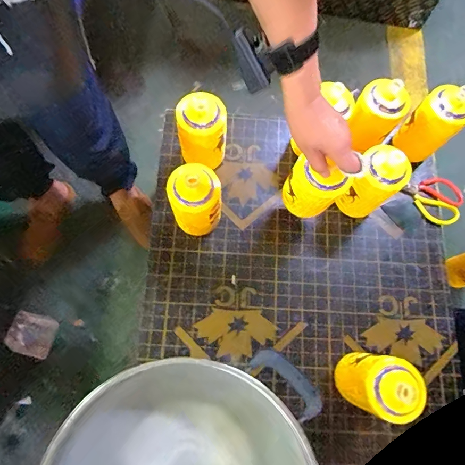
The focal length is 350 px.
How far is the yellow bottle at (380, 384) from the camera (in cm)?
57.1
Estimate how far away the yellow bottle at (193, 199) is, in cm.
63.6
